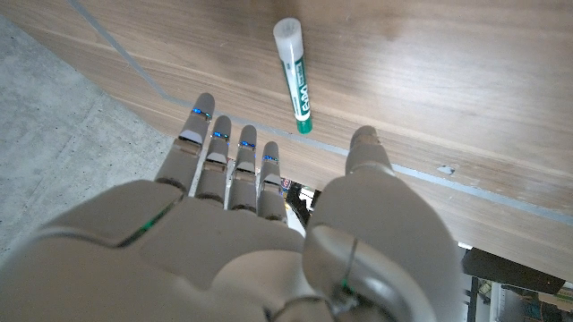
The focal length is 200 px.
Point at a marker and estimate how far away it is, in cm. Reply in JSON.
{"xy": [287, 30], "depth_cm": 13.1}
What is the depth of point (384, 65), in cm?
13.9
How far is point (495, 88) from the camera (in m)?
0.12
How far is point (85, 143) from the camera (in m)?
0.45
